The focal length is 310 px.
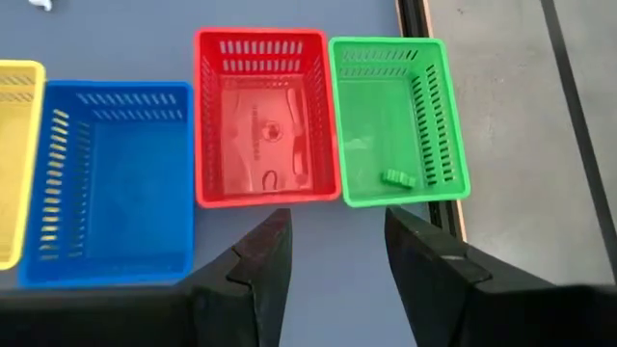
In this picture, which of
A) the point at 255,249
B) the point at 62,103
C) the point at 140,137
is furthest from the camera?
the point at 140,137

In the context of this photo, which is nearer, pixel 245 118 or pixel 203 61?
pixel 203 61

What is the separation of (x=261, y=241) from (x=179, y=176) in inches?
9.42

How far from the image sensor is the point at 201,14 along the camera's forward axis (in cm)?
33.1

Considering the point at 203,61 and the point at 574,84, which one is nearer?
the point at 203,61

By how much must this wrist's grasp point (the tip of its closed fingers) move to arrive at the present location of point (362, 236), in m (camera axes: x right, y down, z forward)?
(0.043, 0.043, 0.196)

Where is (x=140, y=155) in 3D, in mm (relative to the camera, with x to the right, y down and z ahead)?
(-155, -17, 292)

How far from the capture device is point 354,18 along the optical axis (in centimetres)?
35.4

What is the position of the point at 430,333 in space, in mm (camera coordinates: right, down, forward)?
(30, 39, 76)

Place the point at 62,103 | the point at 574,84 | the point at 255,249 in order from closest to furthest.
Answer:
the point at 255,249
the point at 62,103
the point at 574,84

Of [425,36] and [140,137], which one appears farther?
[425,36]

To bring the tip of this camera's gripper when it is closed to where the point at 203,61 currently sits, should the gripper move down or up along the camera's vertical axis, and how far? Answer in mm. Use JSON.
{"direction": "up", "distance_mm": 114}

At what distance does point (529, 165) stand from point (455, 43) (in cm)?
60.8

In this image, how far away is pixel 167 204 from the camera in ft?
0.938

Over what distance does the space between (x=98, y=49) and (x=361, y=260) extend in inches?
13.01

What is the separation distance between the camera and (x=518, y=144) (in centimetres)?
131.3

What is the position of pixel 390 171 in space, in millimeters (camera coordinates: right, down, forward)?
(84, -3, 311)

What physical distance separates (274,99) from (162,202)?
0.478ft

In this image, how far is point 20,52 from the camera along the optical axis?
0.974ft

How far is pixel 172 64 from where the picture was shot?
316 mm

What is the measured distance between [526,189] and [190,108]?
56.31 inches

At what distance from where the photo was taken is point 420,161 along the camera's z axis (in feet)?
1.065

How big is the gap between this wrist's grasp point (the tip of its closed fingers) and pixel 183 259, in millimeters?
179

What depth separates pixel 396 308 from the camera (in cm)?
29.7

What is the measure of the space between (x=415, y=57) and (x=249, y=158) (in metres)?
0.194

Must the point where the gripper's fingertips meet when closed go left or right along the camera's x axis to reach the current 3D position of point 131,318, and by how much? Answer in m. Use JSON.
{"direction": "left", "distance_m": 0.030}

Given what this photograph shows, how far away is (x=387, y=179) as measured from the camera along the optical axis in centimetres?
30.9
